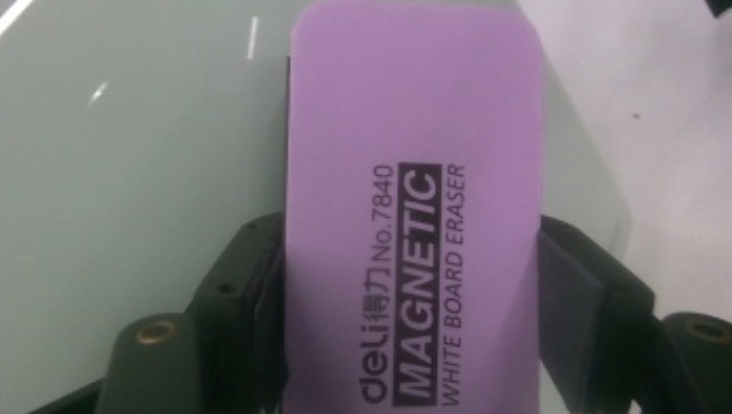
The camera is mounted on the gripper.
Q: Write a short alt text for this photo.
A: A robot gripper's dark jaws sit on either side of an item with printed lettering, above a pale surface.
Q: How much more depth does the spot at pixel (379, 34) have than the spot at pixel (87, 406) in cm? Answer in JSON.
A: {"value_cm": 2.1}
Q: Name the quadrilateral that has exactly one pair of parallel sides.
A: A trapezoid (trapezium)
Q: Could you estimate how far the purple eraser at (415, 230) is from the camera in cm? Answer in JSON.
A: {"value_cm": 8.3}
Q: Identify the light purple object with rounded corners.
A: It is a Deli magnetic whiteboard eraser.
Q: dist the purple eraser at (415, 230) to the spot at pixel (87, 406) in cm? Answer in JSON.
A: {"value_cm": 5.8}
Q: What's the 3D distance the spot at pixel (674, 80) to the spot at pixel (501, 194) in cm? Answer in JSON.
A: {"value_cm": 27.8}
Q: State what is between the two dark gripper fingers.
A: A purple block with black printing on it is between the gripper fingers.
